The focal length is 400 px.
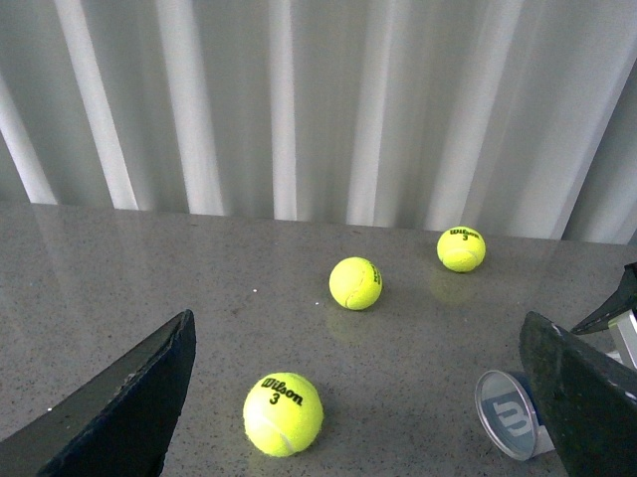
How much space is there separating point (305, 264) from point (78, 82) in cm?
44.7

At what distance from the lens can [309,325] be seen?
0.486 metres

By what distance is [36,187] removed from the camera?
714 millimetres

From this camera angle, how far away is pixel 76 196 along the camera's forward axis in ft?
2.459

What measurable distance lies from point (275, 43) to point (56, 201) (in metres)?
0.509

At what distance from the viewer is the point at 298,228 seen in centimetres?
70.0

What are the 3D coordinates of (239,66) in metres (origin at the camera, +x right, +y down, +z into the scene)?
(-0.119, -0.270, 0.598)

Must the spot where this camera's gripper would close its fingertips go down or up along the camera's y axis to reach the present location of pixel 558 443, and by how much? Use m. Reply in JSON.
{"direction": "down", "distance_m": 0.022}

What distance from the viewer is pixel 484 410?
37.3 cm

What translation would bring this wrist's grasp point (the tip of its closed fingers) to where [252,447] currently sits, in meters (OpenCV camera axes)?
(-0.067, 0.158, 0.246)

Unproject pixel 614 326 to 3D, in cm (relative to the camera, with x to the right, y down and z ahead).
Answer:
(22.3, 6.2, 29.6)

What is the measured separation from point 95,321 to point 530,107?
678mm

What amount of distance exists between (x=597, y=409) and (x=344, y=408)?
33.9 cm

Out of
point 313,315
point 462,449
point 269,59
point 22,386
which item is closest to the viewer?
point 462,449

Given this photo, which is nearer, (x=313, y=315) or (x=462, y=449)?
(x=462, y=449)

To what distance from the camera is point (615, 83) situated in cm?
55.7

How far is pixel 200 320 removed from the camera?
0.483 meters

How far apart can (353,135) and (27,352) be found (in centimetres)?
51.7

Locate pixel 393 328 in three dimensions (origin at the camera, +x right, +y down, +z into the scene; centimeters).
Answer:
(9.3, 10.4, 48.9)

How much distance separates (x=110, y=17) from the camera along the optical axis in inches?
21.84

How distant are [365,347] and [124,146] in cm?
50.1

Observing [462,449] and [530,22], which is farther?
[530,22]

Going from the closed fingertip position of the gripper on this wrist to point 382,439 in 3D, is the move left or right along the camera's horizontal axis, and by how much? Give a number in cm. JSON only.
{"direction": "right", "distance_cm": 5.0}

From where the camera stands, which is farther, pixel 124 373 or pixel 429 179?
pixel 429 179

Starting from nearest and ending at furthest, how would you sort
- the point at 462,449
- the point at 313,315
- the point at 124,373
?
the point at 124,373
the point at 462,449
the point at 313,315

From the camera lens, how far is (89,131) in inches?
26.06

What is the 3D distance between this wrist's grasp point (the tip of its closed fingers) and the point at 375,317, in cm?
41.5
